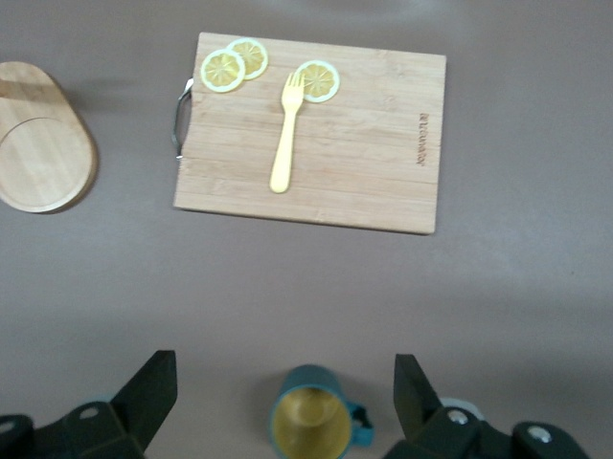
Q: quick check: the cutting board located at 365,167 left or right of the tool tip
Answer in a sentence.
A: With the gripper as reference, the cutting board located at 365,167 sits to the right.
Q: Tell me which way, left or right, the TCP should go for the cup. Answer in a sentence.
A: Aligning the TCP with the cup requires a shift to the right.
Q: how far forward along the gripper's pointing direction is the cup relative to the finger tips
No need to be exact. Answer in a sentence.
A: The gripper's remaining advance to be level with the cup is 0.24 m.
